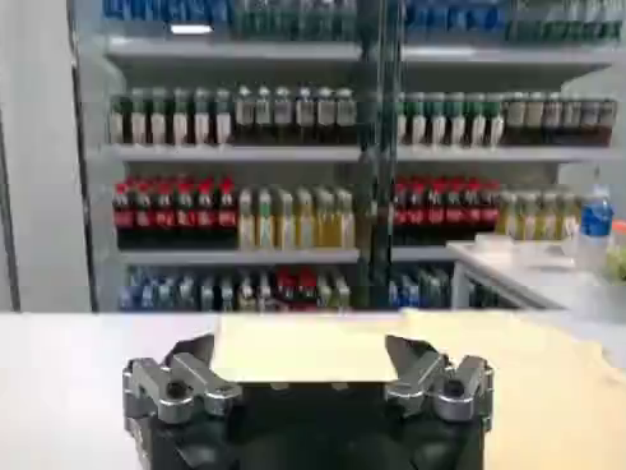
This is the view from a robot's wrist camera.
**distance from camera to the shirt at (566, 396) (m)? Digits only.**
0.53

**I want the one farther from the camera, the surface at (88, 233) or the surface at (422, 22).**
surface at (422, 22)

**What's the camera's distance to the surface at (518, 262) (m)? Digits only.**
1.19

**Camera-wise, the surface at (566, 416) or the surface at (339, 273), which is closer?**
surface at (566, 416)

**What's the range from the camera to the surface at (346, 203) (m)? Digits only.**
1.52

